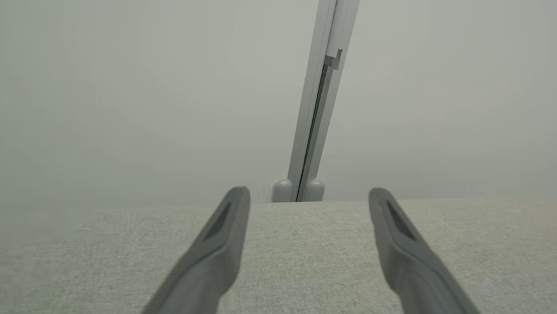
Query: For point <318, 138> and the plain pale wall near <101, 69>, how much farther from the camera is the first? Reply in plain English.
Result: Point <318, 138> is farther by 5.0 inches.
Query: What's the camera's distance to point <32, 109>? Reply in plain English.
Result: Roughly 19.6 inches.
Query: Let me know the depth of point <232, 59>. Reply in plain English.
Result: About 20.7 inches.
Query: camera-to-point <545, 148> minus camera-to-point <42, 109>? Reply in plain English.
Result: It's 10.3 inches farther away.
